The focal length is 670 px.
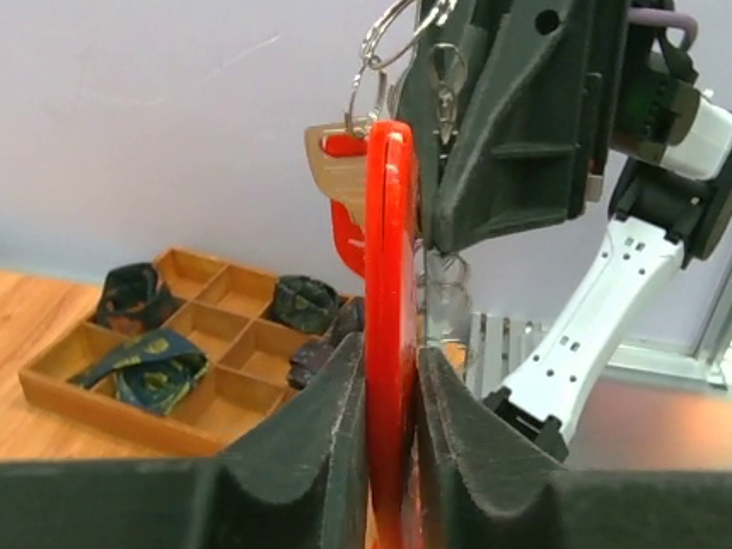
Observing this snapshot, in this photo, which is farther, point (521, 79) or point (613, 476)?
point (521, 79)

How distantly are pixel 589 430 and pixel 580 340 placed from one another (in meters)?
0.231

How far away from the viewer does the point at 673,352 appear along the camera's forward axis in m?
0.825

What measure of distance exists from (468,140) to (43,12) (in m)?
0.738

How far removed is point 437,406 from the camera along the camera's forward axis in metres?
0.102

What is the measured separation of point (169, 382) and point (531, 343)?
0.435m

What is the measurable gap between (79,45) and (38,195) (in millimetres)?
227

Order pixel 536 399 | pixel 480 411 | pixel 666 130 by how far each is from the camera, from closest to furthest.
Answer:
pixel 480 411, pixel 666 130, pixel 536 399

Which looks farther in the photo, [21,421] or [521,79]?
[21,421]

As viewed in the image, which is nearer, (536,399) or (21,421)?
(536,399)

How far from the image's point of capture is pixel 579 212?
0.227 metres

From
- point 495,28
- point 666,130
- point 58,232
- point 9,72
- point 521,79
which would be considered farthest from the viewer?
point 58,232

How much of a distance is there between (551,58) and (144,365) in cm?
56.4

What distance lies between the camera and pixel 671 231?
541mm

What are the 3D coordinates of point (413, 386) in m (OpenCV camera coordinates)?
(0.009, 0.021, 0.124)

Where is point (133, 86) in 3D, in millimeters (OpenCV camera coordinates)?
(-268, -218, 781)

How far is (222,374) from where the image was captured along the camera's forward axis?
700 millimetres

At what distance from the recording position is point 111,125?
0.814m

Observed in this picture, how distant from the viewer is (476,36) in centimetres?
20.1

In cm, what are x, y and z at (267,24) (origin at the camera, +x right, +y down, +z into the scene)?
(-10.5, -26.6, 71.1)

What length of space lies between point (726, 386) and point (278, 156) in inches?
23.82

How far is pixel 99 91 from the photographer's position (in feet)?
2.598

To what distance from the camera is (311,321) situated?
743 mm
